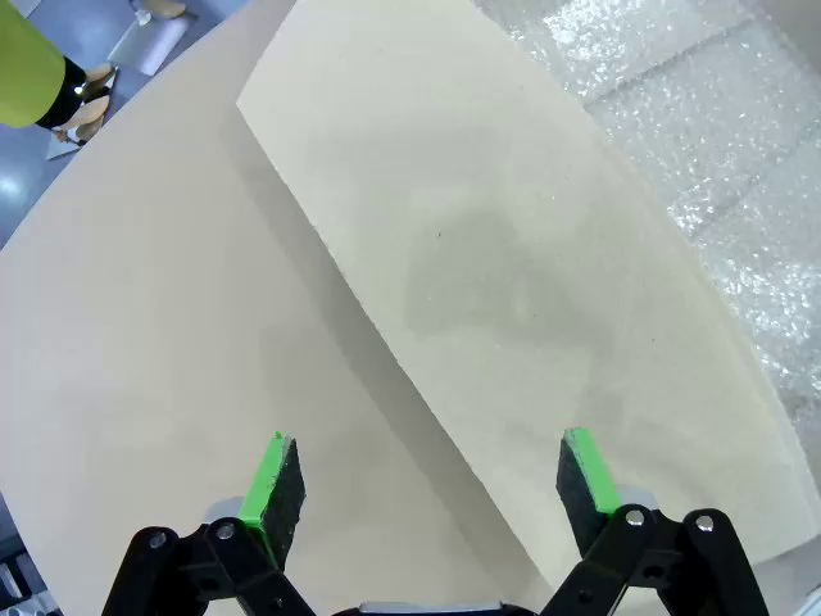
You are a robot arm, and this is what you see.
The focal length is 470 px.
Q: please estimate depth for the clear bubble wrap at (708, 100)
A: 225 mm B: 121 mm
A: A
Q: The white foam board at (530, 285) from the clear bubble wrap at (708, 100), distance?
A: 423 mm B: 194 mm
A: B
